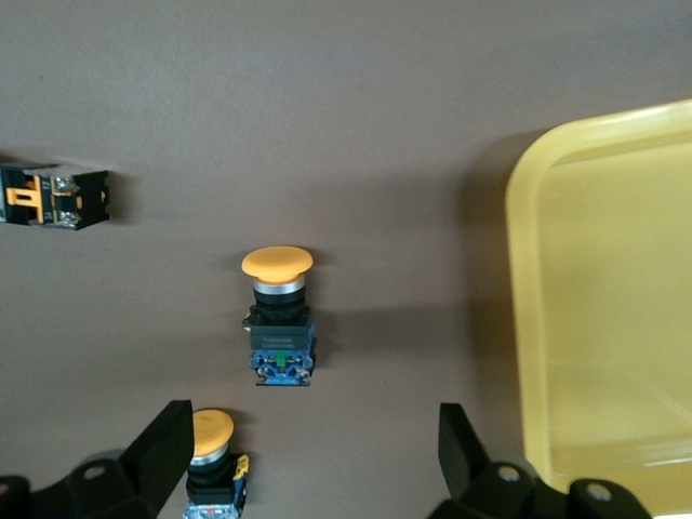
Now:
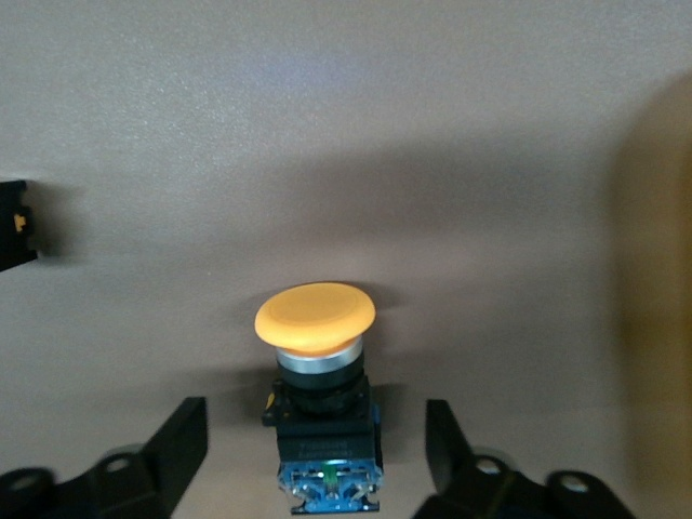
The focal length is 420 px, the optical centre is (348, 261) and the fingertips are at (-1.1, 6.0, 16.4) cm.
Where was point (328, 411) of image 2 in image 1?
[281, 319]
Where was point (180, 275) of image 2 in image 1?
[197, 235]
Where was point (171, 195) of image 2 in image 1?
[195, 185]
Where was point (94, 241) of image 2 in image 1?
[145, 210]
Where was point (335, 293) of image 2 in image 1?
[291, 250]
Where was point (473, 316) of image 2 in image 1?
[376, 274]
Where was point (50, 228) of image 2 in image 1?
[118, 201]
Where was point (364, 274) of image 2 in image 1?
[311, 242]
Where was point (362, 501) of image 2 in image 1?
[300, 380]
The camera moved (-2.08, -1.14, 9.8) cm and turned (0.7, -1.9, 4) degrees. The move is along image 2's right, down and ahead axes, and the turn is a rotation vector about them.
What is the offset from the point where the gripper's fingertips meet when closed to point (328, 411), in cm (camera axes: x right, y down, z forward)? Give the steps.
Same point in image 1: (281, 319)
Lens distortion: small
Without the rotation = (281, 319) rotated by (-0.7, 1.9, -4) degrees = (299, 328)
Shift in y = 328 − 411 = -83 px
Pixels from centre = 328 − 261 = 67 px
Depth = (focal length × move down − pixels from centre × move ahead) / shift = (420 × (-1.14) − 67 × 9.8) / (-83) = (-478.8 − 656.6) / (-83) = -1135.4 / (-83) = 13.7 cm
Right of the camera = (x − centre x) × depth / focal length = (328 − 348) × 13.7 / 420 = -0.7 cm
Down from the camera = (y − centre y) × depth / focal length = (411 − 261) × 13.7 / 420 = 4.9 cm
From the fingertips = (right, down, depth) − fingertips = (-0.7, 4.9, 13.7) − (-1.1, 6.0, 16.4) = (0.4, -1.1, -2.7) cm
If I closed now, would that point be between the fingertips? maybe
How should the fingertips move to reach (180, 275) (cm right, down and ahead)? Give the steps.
Same point in image 1: (197, 235)
Lens distortion: small
Without the rotation = (197, 235) rotated by (-0.7, 1.9, -4) degrees = (211, 250)
Shift in x = 211 − 180 = 31 px
Pixels from centre = 211 − 348 = -137 px
Depth = (focal length × move right − pixels from centre × move ahead) / shift = (420 × (-2.08) − (-137) × 9.8) / 31 = (-873.6 − (-1342.6)) / 31 = 469 / 31 = 15.1 cm
Right of the camera = (x − centre x) × depth / focal length = (180 − 348) × 15.1 / 420 = -6.0 cm
Down from the camera = (y − centre y) × depth / focal length = (275 − 261) × 15.1 / 420 = 0.5 cm
From the fingertips = (right, down, depth) − fingertips = (-6.0, 0.5, 15.1) − (-1.1, 6.0, 16.4) = (-4.9, -5.5, -1.3) cm
If I closed now, would that point be between the fingertips? no
